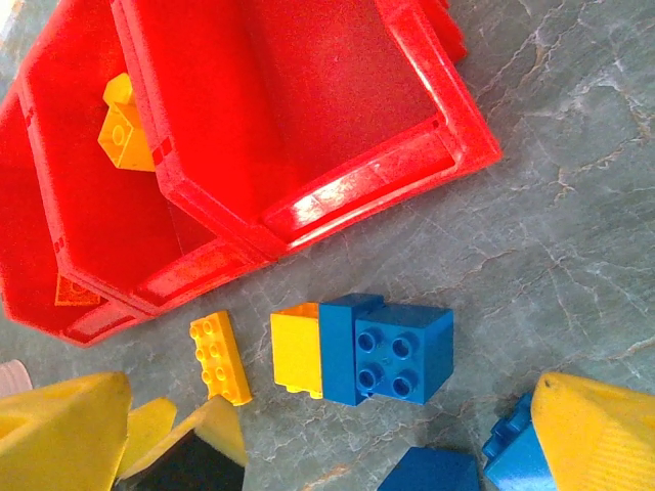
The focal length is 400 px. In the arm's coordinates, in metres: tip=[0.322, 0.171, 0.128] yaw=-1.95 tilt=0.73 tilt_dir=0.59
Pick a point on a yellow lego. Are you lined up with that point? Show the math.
Yellow lego: at (124, 128)
Spot straight below the gripper: (477, 305)
Offset right in the picture: about -0.210 m
Offset up in the picture: about 0.099 m
Picture right, in the arm's axes = (cos(yaw), sin(yaw)) = (cos(-1.95), sin(-1.95)) = (-0.370, -0.929)
Picture up, in the arm's axes = (-sin(yaw), cos(yaw)) = (0.929, -0.370)
Move = offset right * picture right + offset up * picture up = -0.210 * (-0.370, -0.929) + 0.099 * (0.929, -0.370) = (0.170, 0.158) m
Target = tip + move = (0.322, 0.171) + (0.170, 0.158) = (0.492, 0.329) m
Length of the move = sqrt(0.170^2 + 0.158^2) = 0.232 m
Lined up (within 0.02 m)? 0.232 >= 0.02, so no
